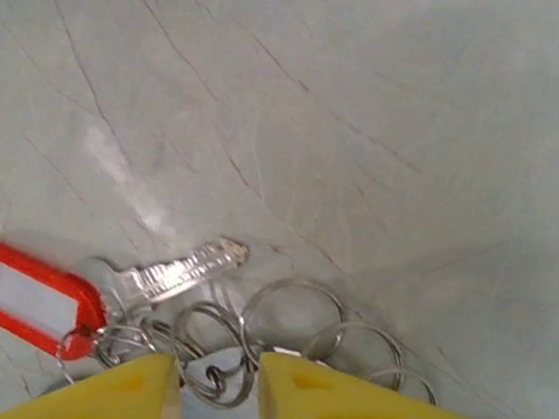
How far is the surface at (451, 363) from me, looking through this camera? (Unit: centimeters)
The camera is 12.4 cm from the surface at (451, 363).

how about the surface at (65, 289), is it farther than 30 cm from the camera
no

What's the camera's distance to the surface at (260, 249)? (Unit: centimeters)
Roughly 12.7 cm from the viewpoint.

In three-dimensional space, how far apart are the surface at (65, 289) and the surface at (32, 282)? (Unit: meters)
They're about 0.011 m apart.

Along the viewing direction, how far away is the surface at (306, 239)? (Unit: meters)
Roughly 0.124 m from the viewpoint.

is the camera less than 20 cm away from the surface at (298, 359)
yes

